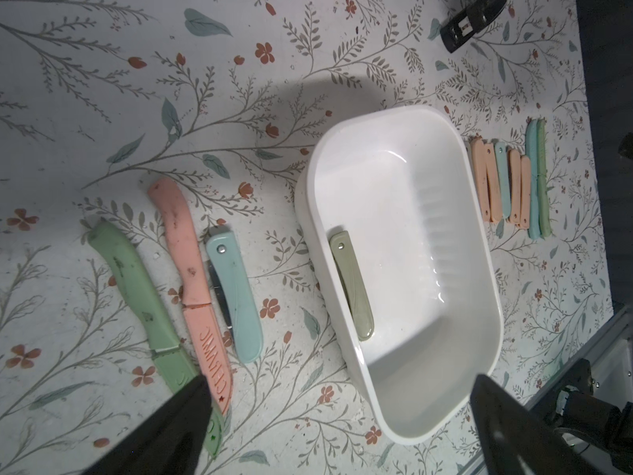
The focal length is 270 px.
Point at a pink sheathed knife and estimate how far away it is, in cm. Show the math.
Pixel: (164, 192)
Endpoints: (161, 178), (228, 406)
Apparent size = √((228 - 161)² + (406 - 178)²) = 238 px
Real size ≈ 16.4 cm
Depth = focal length · real size / apparent size = 270 · 16.4 / 238 = 18.6 cm
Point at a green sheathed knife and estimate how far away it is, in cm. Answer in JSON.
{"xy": [106, 238], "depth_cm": 16.7}
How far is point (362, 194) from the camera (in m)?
0.261
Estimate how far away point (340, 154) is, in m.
0.244
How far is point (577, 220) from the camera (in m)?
0.473
